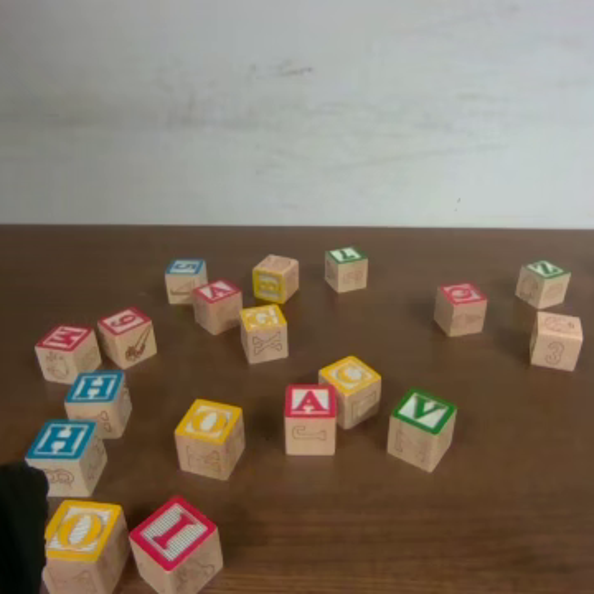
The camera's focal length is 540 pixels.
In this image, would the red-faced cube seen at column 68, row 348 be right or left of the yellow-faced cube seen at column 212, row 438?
Left.
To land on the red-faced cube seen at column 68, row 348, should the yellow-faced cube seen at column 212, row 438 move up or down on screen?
Up.
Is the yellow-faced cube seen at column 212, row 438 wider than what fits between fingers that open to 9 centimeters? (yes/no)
No.
